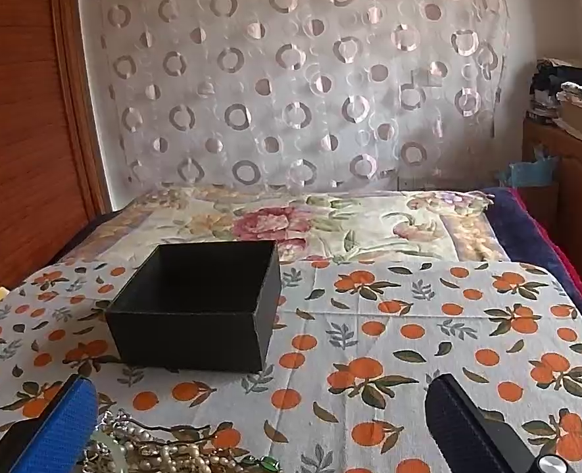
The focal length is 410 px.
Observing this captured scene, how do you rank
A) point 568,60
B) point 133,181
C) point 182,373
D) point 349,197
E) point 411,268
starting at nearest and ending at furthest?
point 182,373
point 411,268
point 349,197
point 568,60
point 133,181

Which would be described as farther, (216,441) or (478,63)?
(478,63)

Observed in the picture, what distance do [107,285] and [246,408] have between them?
276 mm

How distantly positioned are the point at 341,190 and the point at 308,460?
83.30 inches

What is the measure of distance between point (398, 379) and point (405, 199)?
1.172m

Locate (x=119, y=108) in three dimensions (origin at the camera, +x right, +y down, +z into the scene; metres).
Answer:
(-1.019, -0.792, 2.208)

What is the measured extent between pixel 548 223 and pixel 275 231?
1351 millimetres

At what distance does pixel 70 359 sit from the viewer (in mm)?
329

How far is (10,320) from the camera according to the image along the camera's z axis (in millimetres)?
395

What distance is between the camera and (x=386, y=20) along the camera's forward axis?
6.132 ft

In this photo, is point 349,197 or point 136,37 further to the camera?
point 136,37

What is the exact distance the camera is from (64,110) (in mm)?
1240

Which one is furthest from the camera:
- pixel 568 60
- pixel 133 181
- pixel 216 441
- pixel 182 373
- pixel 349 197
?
pixel 133 181

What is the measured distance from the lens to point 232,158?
228.1 cm

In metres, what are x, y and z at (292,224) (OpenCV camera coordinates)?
(0.004, -0.038, 1.289)

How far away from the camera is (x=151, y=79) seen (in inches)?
83.78

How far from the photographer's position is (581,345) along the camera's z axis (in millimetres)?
284

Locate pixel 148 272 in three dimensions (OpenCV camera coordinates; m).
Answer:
(-0.139, 0.034, 0.378)

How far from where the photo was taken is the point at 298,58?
201.8 cm

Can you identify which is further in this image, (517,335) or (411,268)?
(411,268)

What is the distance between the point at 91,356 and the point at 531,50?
242.0 cm

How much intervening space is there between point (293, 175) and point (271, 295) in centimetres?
197.0

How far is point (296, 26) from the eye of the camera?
1.945 meters
